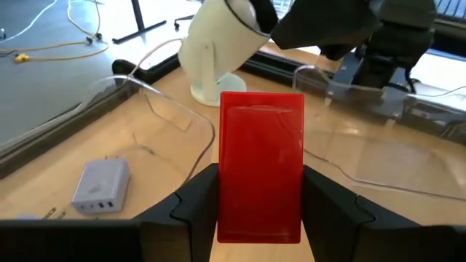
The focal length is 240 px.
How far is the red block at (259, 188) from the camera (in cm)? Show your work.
True size ≈ 6.1 cm
Opposite edges: (258, 242), (262, 92)
Size in the image = sqrt((262 - 258)^2 + (242 - 92)^2) = 150 px
Depth = focal length * true size / size in the image = 240 * 6.1 / 150 = 9.8 cm
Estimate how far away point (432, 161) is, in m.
0.342
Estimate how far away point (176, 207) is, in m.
0.065
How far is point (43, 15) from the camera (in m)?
2.869
